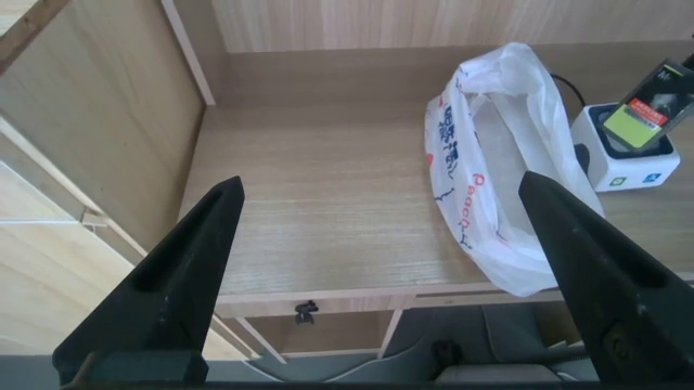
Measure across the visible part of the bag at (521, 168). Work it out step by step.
Real span ≈ 18.0 cm
Edge pixels: (436, 200), (573, 150)
Span in pixels = sqrt((573 - 436)^2 + (200 - 150)^2) = 146 px
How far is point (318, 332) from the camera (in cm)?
98.7
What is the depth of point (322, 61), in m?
0.668
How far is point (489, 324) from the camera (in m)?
1.103
